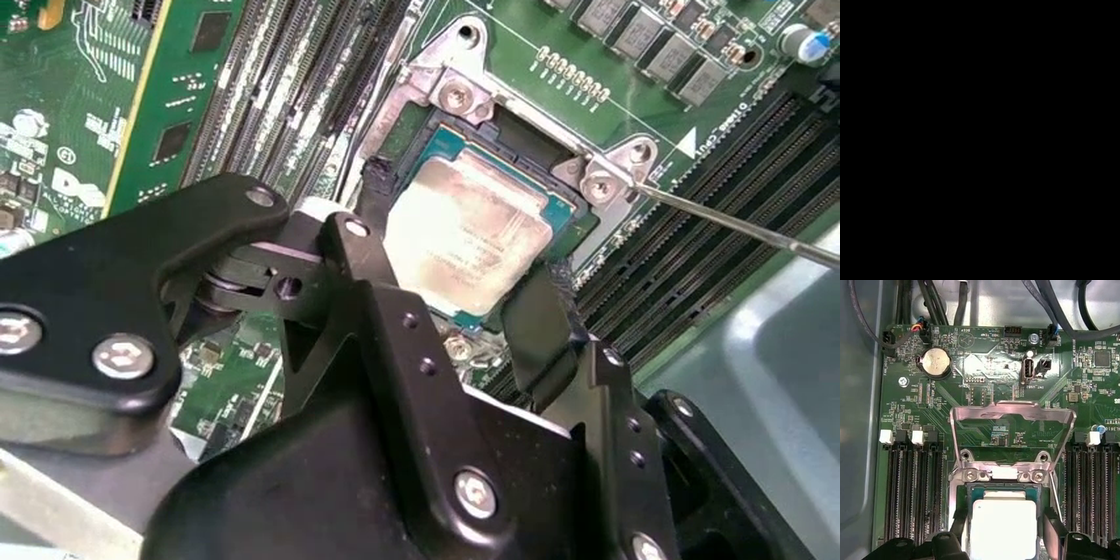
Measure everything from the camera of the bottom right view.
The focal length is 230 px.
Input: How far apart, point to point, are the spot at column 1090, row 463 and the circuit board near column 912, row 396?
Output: About 135 millimetres
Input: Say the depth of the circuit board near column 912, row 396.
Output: About 170 millimetres
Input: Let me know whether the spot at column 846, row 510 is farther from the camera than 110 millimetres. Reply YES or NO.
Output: YES
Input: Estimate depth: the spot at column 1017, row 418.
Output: About 166 millimetres
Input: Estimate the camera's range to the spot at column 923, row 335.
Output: About 161 millimetres
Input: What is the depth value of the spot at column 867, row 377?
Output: About 158 millimetres
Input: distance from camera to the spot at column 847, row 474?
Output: About 138 millimetres
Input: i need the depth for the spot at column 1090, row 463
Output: About 157 millimetres
